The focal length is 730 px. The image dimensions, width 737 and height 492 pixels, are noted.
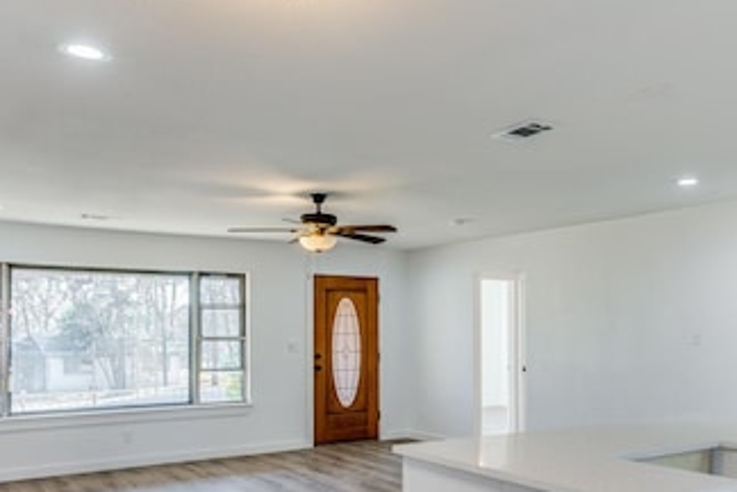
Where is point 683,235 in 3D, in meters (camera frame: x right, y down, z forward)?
(2.68, -0.09, 5.97)

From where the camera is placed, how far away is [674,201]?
5.68 metres

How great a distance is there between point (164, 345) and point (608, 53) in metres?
6.40

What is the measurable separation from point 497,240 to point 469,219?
4.51 ft

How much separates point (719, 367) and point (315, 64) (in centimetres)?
436

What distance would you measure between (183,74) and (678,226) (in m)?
4.51

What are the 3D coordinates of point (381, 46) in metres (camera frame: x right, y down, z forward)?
(0.06, -0.71, 2.71)

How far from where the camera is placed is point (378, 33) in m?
2.59

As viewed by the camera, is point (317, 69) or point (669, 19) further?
point (317, 69)

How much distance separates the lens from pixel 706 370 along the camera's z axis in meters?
5.68

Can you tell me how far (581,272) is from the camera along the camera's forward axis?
699 centimetres

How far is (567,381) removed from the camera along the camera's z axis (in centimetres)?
709

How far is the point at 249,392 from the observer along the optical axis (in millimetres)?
8270

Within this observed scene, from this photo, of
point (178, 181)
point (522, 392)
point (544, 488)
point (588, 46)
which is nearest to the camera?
point (544, 488)

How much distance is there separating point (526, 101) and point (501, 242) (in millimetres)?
4805

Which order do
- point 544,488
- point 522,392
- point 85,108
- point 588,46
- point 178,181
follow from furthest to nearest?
point 522,392, point 178,181, point 85,108, point 588,46, point 544,488

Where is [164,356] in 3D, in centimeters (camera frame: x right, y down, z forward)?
(-215, 121, 802)

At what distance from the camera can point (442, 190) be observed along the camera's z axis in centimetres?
536

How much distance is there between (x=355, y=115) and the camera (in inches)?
140

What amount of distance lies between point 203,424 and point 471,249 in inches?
140

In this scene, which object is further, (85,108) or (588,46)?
(85,108)

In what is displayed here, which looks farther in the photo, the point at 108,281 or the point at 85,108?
the point at 108,281

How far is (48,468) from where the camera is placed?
7.22 m
